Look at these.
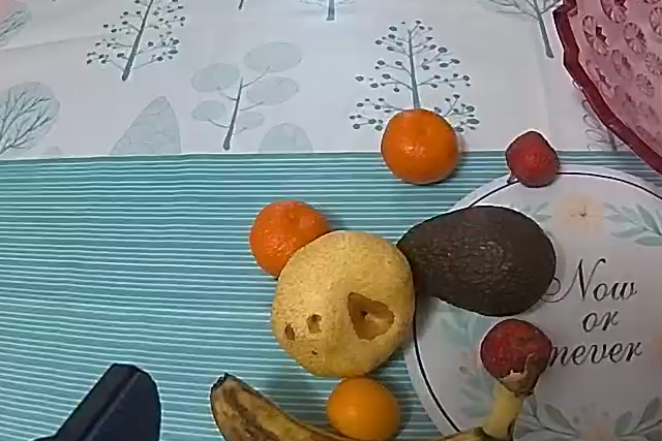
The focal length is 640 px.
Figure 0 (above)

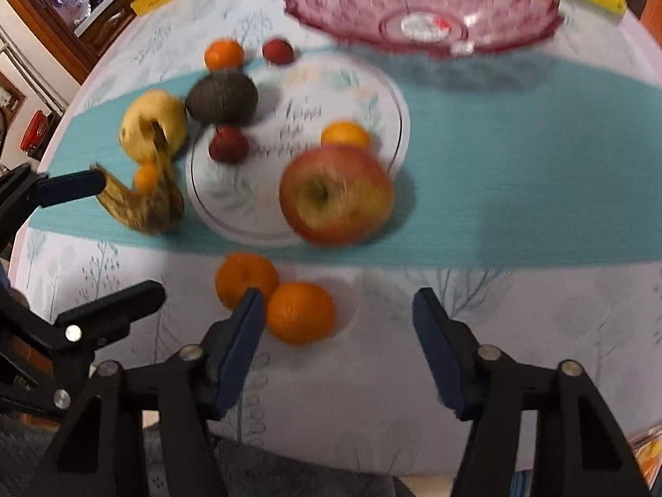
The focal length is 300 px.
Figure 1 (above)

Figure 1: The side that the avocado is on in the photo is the left.
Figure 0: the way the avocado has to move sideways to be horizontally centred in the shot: left.
